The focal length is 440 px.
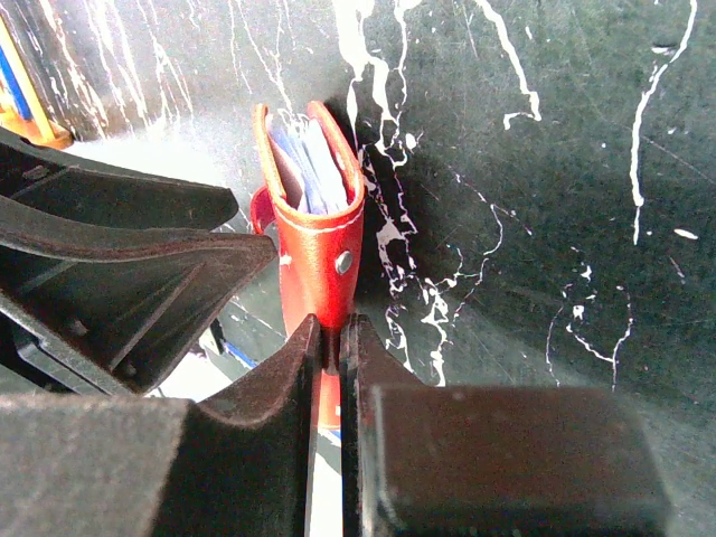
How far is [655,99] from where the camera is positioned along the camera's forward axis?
9.1 centimetres

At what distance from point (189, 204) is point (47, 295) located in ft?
0.251

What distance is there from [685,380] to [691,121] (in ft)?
0.218

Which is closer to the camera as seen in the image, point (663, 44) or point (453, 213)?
point (663, 44)

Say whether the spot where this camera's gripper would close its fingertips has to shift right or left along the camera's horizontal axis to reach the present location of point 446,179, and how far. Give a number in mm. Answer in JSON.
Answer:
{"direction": "right", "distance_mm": 36}

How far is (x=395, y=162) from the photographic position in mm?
151

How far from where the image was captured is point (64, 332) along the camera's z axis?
0.131 meters

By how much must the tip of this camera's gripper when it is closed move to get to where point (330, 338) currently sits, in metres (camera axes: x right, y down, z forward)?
(-0.001, 0.004, -0.013)

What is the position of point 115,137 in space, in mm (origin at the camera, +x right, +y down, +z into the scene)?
(-197, -110, 353)

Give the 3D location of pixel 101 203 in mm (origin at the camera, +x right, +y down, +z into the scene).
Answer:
(-99, -27, 168)

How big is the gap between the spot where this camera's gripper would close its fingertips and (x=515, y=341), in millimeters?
62

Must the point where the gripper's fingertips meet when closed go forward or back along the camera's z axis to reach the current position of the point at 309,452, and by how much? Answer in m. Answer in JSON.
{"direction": "back", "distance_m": 0.052}

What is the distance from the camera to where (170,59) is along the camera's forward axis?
229mm

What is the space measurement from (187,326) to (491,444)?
161mm

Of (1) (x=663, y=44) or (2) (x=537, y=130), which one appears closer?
(1) (x=663, y=44)

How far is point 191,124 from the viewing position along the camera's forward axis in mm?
247

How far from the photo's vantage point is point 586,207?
111 millimetres

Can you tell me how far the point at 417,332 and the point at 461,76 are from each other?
103mm

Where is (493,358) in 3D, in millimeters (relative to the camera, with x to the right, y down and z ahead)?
(49, 31, 161)

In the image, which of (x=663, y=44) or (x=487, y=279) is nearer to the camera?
(x=663, y=44)

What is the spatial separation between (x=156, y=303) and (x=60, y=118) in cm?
41.7

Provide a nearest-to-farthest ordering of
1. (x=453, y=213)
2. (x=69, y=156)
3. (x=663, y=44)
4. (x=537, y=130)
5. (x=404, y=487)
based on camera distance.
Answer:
(x=404, y=487)
(x=663, y=44)
(x=537, y=130)
(x=453, y=213)
(x=69, y=156)

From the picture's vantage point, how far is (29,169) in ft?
0.484

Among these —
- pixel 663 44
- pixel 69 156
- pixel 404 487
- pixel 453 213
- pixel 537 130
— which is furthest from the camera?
pixel 69 156

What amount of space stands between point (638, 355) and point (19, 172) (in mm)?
200

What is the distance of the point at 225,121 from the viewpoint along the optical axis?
0.219 meters

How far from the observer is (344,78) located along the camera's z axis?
150 mm
